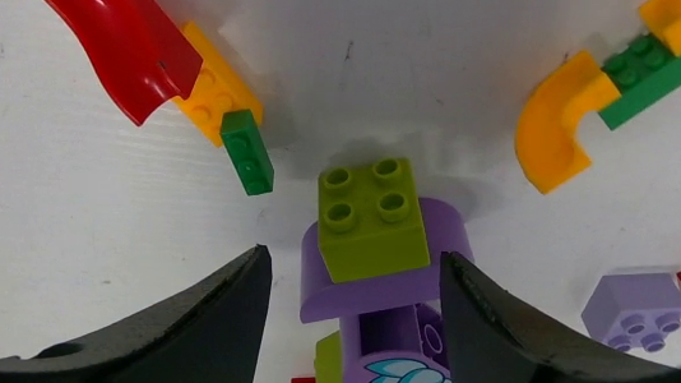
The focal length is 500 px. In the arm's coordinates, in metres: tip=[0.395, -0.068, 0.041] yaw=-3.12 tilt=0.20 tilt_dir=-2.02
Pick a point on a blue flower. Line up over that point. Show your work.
Blue flower: pixel (407, 379)
Going straight down, the gripper lands at: (353, 253)
Gap right in the image ≈ 0.021 m
Gap up in the image ≈ -0.080 m
Image right, in the arm's axes = (cos(yaw), sin(yaw)) = (cos(-3.12), sin(-3.12)) = (-1.000, -0.022)
Image up, in the arm's axes = (-sin(yaw), cos(yaw)) = (0.022, -1.000)
Move = gap right × image right + gap up × image up = 0.021 × (-1.000, -0.022) + (-0.080) × (0.022, -1.000) = (-0.023, 0.080) m
Target = tip + move = (0.395, -0.068) + (-0.023, 0.080) = (0.372, 0.012) m
Length of the move = √((-0.023)² + 0.080²) = 0.083 m
Lined up before the move (within 0.02 m)? 0.083 ≥ 0.02, so no
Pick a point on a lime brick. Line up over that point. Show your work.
Lime brick: pixel (370, 220)
Going straight down, the gripper lands at: (353, 253)
Gap right in the image ≈ 0.005 m
Gap up in the image ≈ 0.009 m
Image right, in the arm's axes = (cos(yaw), sin(yaw)) = (cos(-3.12), sin(-3.12)) = (-1.000, -0.022)
Image up, in the arm's axes = (-sin(yaw), cos(yaw)) = (0.022, -1.000)
Move = gap right × image right + gap up × image up = 0.005 × (-1.000, -0.022) + 0.009 × (0.022, -1.000) = (-0.005, -0.009) m
Target = tip + move = (0.395, -0.068) + (-0.005, -0.009) = (0.390, -0.077) m
Length of the move = √((-0.005)² + (-0.009)²) = 0.010 m
Lined up before the move (within 0.02 m)? 0.010 < 0.02, so yes
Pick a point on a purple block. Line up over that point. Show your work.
Purple block: pixel (631, 312)
Going straight down, the gripper lands at: (353, 253)
Gap right in the image ≈ 0.118 m
Gap up in the image ≈ -0.063 m
Image right, in the arm's axes = (cos(yaw), sin(yaw)) = (cos(-3.12), sin(-3.12)) = (-1.000, -0.022)
Image up, in the arm's axes = (-sin(yaw), cos(yaw)) = (0.022, -1.000)
Move = gap right × image right + gap up × image up = 0.118 × (-1.000, -0.022) + (-0.063) × (0.022, -1.000) = (-0.119, 0.060) m
Target = tip + move = (0.395, -0.068) + (-0.119, 0.060) = (0.276, -0.008) m
Length of the move = √((-0.119)² + 0.060²) = 0.133 m
Lined up before the move (within 0.02 m)? 0.133 ≥ 0.02, so no
